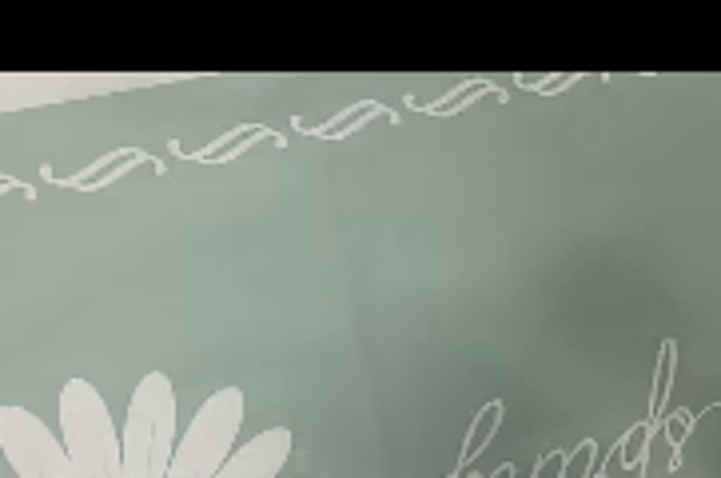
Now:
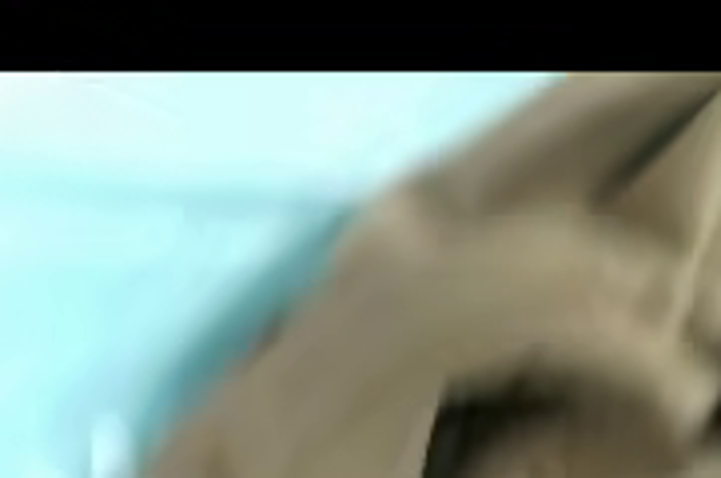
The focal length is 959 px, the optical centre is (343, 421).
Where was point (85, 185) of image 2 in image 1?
out of view
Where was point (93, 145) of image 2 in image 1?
out of view
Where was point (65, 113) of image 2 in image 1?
out of view
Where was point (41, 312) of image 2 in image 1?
out of view
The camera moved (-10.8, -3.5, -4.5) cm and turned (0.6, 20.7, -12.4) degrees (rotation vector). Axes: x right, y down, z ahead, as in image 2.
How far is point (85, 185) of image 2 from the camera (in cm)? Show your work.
Match in image 1: out of view, so can't triangulate
Depth by eye ≈ 24.1 cm
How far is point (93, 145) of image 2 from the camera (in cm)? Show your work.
Match in image 1: out of view, so can't triangulate
Depth by eye ≈ 24.0 cm
